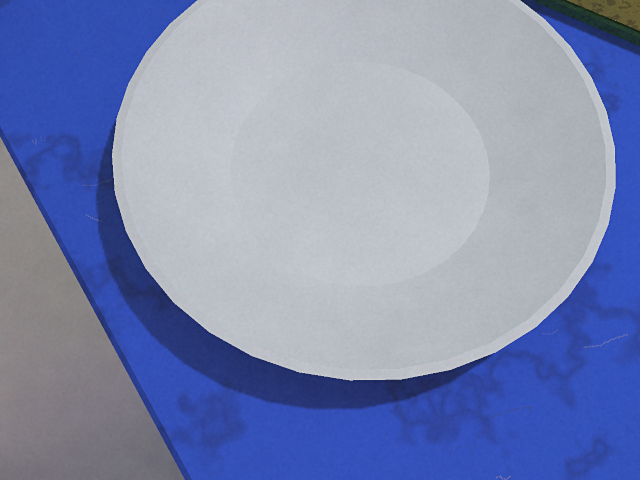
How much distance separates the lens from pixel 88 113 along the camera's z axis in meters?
0.255

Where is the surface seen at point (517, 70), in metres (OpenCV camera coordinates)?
(0.071, -0.061, 0.244)

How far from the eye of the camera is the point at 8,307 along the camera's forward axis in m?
1.027

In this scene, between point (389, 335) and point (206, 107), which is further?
point (206, 107)

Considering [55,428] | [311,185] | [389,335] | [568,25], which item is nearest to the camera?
[389,335]

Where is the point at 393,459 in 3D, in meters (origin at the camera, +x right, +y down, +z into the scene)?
(0.022, 0.066, 0.203)

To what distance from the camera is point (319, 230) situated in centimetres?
23.0

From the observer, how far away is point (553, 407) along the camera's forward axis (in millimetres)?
209

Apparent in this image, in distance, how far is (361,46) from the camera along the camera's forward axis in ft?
0.851

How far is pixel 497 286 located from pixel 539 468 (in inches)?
2.17

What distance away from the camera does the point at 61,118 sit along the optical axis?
0.254 m

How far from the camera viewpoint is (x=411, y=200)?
23.5 centimetres

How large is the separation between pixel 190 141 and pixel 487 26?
116 millimetres

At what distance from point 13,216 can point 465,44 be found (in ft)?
3.285

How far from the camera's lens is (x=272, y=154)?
0.795ft

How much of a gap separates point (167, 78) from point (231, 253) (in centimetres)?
6.7

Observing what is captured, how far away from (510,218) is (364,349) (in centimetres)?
7.0

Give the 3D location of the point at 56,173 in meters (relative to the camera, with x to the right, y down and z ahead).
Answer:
(-0.094, -0.024, 0.244)

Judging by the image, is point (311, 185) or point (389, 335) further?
point (311, 185)

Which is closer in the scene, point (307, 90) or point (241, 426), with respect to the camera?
point (241, 426)

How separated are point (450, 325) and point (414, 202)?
5.0cm

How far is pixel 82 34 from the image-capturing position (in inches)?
10.64

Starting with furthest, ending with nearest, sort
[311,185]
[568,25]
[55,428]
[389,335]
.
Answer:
[55,428], [568,25], [311,185], [389,335]
